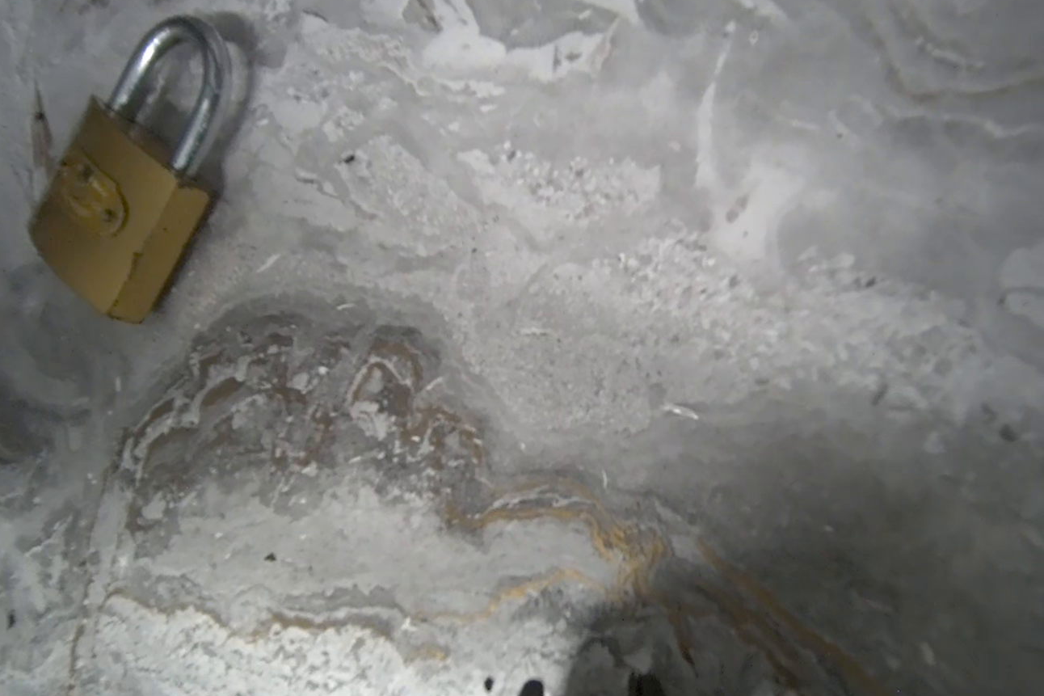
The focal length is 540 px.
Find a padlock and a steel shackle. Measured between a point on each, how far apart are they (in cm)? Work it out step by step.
Padlock: pixel (124, 204), depth ≈ 13.7 cm
Steel shackle: pixel (178, 28), depth ≈ 14.2 cm
Difference in the image plane ≈ 4.6 cm
Depth difference = 14.2 - 13.7 = 0.5 cm
Distance = √(difference in the image plane² + depth difference²) = √(4.6² + 0.5²) = 4.6 cm
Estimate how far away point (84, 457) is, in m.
0.156
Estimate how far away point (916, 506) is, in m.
0.087
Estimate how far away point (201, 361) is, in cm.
14.4
